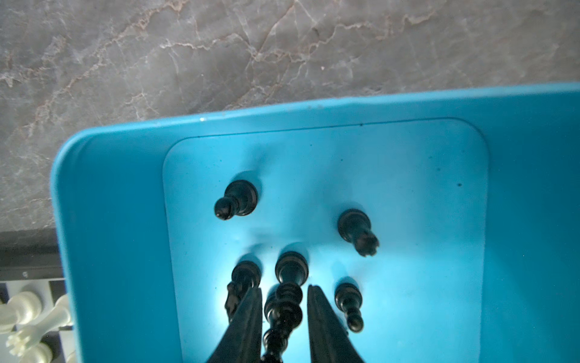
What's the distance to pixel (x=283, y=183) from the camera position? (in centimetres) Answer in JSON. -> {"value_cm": 11.7}
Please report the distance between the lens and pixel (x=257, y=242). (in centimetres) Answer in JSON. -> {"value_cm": 12.2}
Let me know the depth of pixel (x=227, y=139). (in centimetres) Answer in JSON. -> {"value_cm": 11.8}
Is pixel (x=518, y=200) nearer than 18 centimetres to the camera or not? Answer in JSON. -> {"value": true}
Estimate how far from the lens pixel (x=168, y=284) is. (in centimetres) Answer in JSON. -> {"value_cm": 12.5}
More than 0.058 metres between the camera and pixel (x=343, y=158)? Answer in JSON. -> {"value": true}
